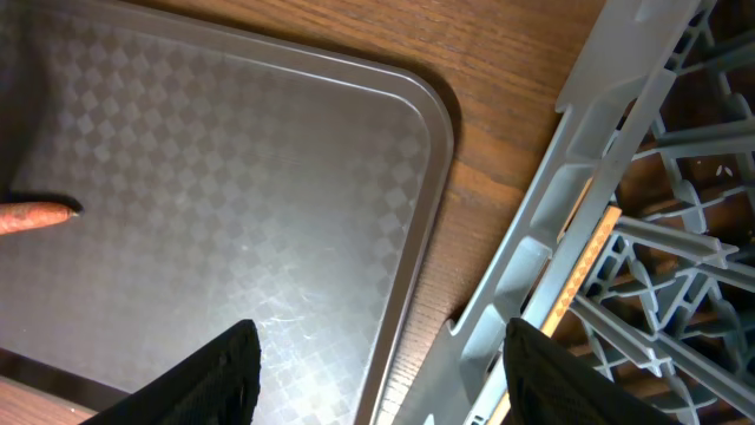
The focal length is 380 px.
the orange carrot @ (27, 216) less than 0.6 m from the end effector fingertips
A) Yes
B) No
Answer: A)
